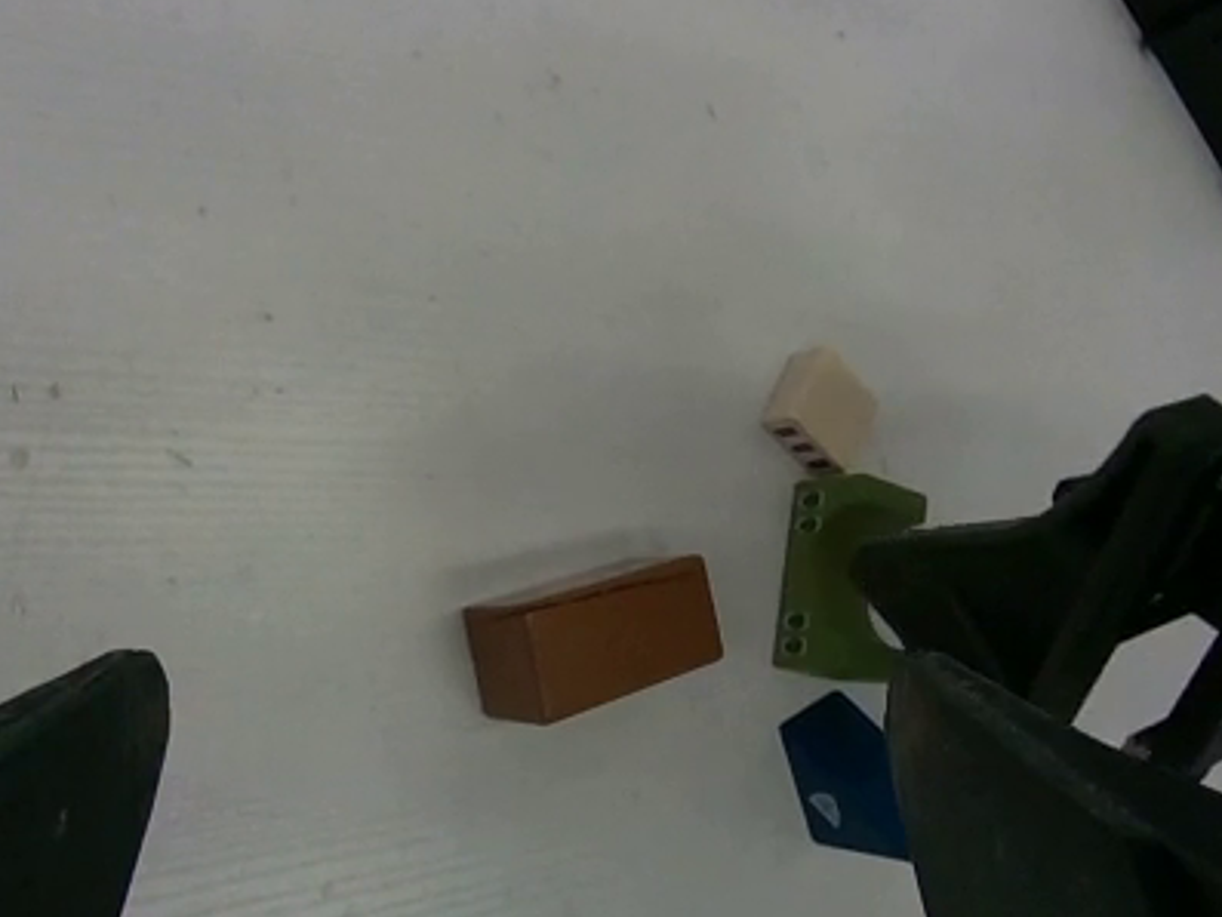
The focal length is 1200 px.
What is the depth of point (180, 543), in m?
0.27
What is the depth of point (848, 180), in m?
0.41
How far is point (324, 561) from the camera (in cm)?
28.9
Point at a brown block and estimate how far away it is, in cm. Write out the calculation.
Position in the image: (592, 638)
Edge pixels: (475, 674), (712, 609)
Apparent size = sqrt((712 - 475)**2 + (674 - 609)**2) = 246 px
Physical size ~ 6.6 cm
Distance from the camera = focal length * physical size / apparent size = 1200 * 6.6 / 246 = 32.2 cm
